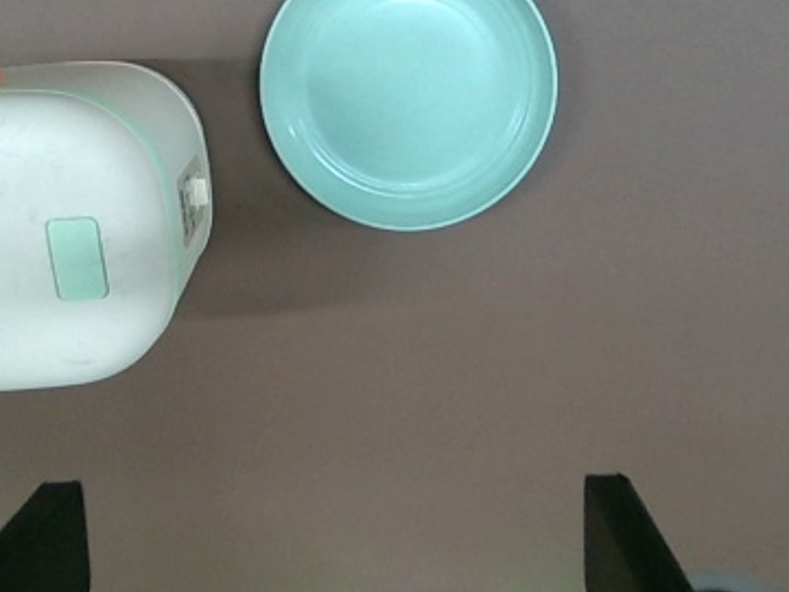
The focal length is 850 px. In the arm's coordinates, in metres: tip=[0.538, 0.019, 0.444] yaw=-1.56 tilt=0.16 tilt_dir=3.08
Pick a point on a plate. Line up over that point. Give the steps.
Plate: at (409, 62)
Spot straight below the gripper: (391, 74)
Offset right in the picture ≈ 0.013 m
Offset up in the picture ≈ 0.008 m
Picture right, in the arm's axes = (cos(yaw), sin(yaw)) = (cos(-1.56), sin(-1.56)) = (0.011, -1.000)
Picture up, in the arm's axes = (-sin(yaw), cos(yaw)) = (1.000, 0.011)
Move = offset right × picture right + offset up × picture up = 0.013 × (0.011, -1.000) + 0.008 × (1.000, 0.011) = (0.008, -0.013) m
Goal = tip + move = (0.538, 0.019) + (0.008, -0.013) = (0.546, 0.006) m
Length of the move = √(0.008² + (-0.013)²) = 0.015 m
Lined up already (within 0.02 m)? 0.015 < 0.02, so yes
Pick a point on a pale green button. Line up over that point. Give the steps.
Pale green button: at (73, 237)
Spot straight below the gripper: (391, 74)
Offset right in the picture ≈ -0.158 m
Offset up in the picture ≈ -0.049 m
Picture right, in the arm's axes = (cos(yaw), sin(yaw)) = (cos(-1.56), sin(-1.56)) = (0.011, -1.000)
Picture up, in the arm's axes = (-sin(yaw), cos(yaw)) = (1.000, 0.011)
Move = offset right × picture right + offset up × picture up = -0.158 × (0.011, -1.000) + (-0.049) × (1.000, 0.011) = (-0.051, 0.157) m
Goal = tip + move = (0.538, 0.019) + (-0.051, 0.157) = (0.487, 0.176) m
Length of the move = √((-0.051)² + 0.157²) = 0.165 m
Lined up already (within 0.02 m)? 0.165 ≥ 0.02, so no
